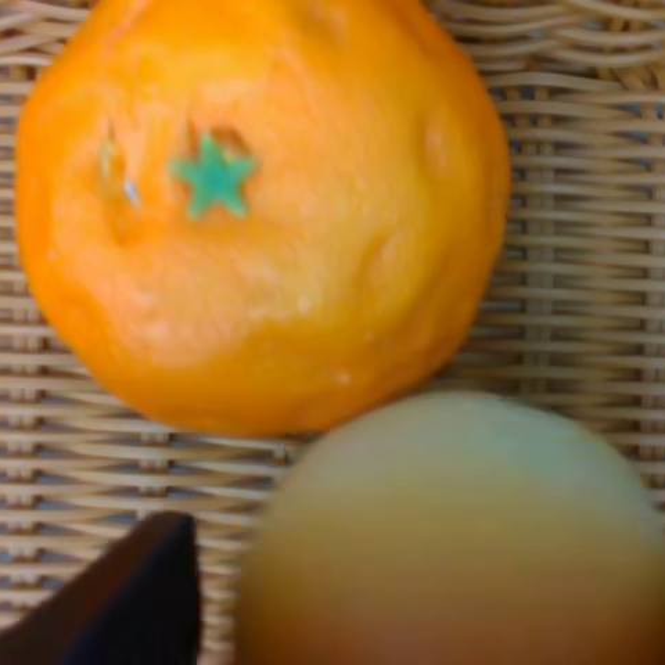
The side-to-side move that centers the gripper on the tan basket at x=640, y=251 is 1.6 in to the right.
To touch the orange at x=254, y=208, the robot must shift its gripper 1.0 in to the left, 1.9 in up and 0.3 in forward.
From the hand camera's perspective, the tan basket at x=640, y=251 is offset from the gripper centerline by 1.0 in up.
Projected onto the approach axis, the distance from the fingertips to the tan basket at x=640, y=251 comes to 2.5 in.
